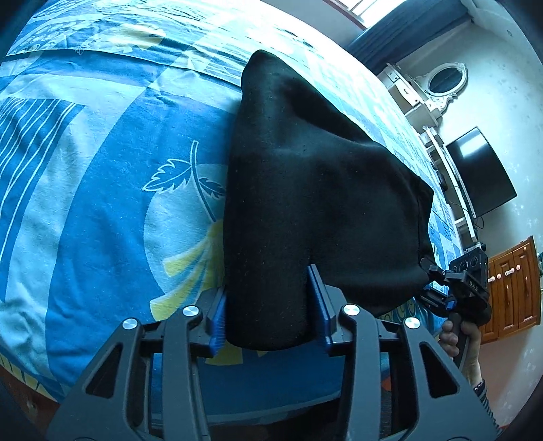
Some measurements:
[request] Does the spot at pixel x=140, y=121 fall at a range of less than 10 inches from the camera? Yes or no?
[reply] Yes
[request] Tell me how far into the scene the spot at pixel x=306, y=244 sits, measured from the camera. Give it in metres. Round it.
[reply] About 0.12 metres
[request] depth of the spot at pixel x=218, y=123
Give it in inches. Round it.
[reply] About 7 inches
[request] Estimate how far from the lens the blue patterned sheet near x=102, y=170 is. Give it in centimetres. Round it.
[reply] About 10 centimetres
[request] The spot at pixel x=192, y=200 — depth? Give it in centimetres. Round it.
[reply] About 13 centimetres
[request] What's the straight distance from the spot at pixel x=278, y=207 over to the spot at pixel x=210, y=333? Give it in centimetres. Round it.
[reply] About 7 centimetres
